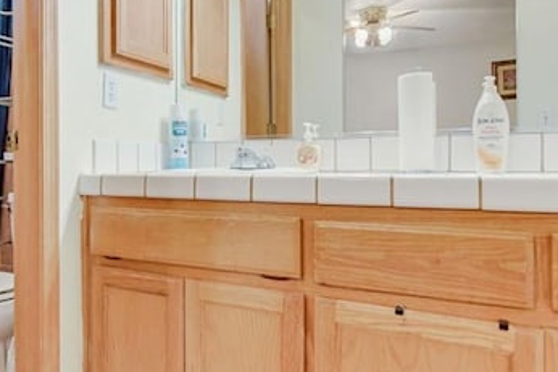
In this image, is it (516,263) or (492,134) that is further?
(492,134)

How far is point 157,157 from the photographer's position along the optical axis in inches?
65.0

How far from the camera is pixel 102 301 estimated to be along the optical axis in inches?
52.5

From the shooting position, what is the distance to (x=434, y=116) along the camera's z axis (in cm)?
146

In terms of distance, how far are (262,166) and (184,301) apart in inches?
23.5

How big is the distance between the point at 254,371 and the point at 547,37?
3.97 feet

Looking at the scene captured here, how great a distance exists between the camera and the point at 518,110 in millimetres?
1445

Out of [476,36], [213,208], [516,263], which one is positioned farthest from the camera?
[476,36]

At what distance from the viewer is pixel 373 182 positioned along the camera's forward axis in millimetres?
1046

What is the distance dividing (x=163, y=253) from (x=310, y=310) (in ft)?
1.30

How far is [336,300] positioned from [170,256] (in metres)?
0.43

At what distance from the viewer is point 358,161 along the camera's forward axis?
5.23 feet

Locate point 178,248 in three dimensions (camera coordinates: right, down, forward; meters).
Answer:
(-0.27, 0.16, 1.23)

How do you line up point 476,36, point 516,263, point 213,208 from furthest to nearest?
point 476,36, point 213,208, point 516,263

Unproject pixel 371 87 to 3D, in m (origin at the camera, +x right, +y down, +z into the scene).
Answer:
(0.29, -0.32, 1.58)

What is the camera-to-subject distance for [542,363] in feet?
3.26

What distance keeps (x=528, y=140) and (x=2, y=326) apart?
69.6 inches

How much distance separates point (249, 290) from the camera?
1.18 m

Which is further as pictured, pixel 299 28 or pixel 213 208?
pixel 299 28

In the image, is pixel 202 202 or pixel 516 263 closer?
pixel 516 263

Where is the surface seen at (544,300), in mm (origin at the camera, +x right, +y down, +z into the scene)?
(466, 200, 981)

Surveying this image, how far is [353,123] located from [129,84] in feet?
2.46

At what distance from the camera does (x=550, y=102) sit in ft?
4.71
